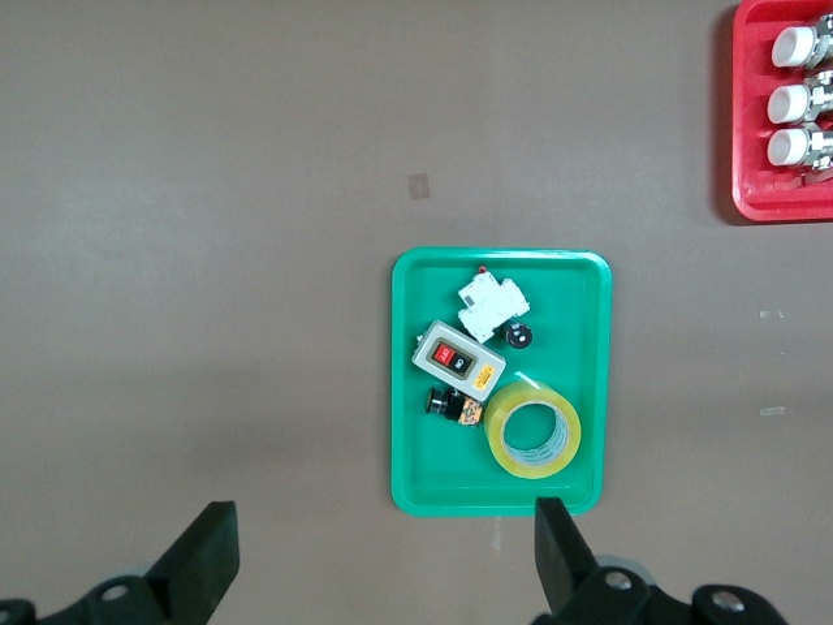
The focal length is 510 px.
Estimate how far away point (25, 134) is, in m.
0.602
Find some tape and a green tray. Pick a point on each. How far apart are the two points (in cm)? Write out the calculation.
Tape: at (536, 462), depth ≈ 61.3 cm
Green tray: at (447, 474), depth ≈ 64.9 cm
Gap across the image ≈ 11.0 cm
Depth gap = 64.9 - 61.3 = 3.6 cm
Straight-line distance = sqrt(gap across the image^2 + depth gap^2) = sqrt(11.0^2 + 3.6^2) = 11.6 cm
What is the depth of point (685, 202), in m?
0.624
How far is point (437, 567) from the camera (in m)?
0.663
